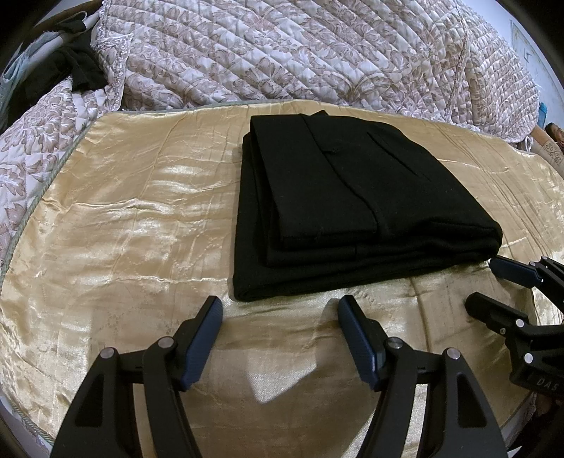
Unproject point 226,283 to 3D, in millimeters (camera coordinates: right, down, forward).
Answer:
(-32, 25, 128)

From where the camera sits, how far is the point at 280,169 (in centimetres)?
13.9

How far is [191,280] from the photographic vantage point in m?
0.130

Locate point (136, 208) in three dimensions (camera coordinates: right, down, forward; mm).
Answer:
(-131, -31, 167)

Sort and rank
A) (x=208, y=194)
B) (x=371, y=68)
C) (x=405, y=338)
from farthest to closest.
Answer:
(x=371, y=68), (x=208, y=194), (x=405, y=338)

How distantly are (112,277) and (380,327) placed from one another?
0.173 m

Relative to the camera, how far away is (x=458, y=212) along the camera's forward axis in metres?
0.102

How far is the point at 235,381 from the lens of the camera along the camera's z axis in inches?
3.50

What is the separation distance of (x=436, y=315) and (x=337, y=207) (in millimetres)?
92

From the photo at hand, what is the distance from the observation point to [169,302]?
118 mm

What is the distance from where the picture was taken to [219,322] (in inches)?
4.14

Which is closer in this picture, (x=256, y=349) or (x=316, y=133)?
(x=256, y=349)

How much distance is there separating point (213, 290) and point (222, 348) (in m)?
0.037

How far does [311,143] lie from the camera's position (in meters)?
0.162

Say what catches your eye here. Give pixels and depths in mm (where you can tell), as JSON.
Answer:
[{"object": "gold satin cloth", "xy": [123, 229], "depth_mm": 152}, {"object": "quilted floral bedspread", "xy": [282, 53]}]

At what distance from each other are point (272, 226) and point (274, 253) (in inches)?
0.61

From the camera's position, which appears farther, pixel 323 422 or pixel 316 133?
pixel 316 133

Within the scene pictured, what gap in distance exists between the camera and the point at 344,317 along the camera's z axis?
100mm
